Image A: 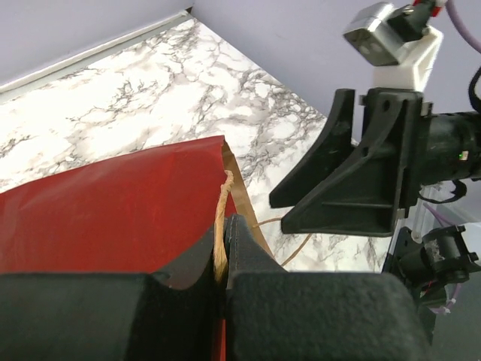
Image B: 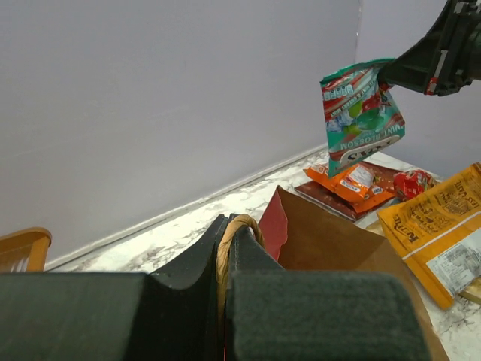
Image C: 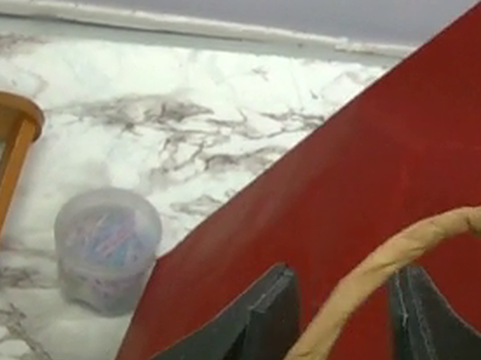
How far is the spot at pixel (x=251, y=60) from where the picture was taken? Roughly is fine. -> 61cm or so.
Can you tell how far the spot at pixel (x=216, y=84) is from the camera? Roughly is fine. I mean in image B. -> The spot at pixel (x=216, y=84) sits about 66cm away.
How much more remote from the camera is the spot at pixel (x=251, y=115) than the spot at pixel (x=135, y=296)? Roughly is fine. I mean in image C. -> About 14cm further away.
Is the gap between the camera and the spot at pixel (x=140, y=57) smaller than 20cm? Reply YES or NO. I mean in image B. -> NO
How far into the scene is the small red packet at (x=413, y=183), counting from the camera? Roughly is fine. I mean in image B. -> Close to 58cm.
